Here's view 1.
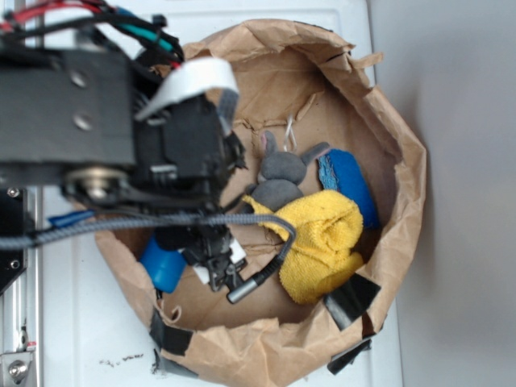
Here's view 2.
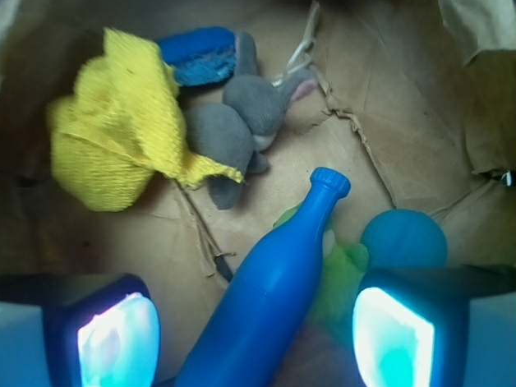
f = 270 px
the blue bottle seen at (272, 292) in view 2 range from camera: 0.103 m.
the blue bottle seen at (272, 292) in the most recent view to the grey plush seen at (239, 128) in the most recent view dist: 0.076 m.
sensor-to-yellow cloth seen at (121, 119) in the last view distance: 0.111 m.
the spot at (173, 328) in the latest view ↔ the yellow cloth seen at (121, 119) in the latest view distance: 0.123 m.
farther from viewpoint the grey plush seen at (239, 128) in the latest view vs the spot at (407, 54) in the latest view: The spot at (407, 54) in the latest view.
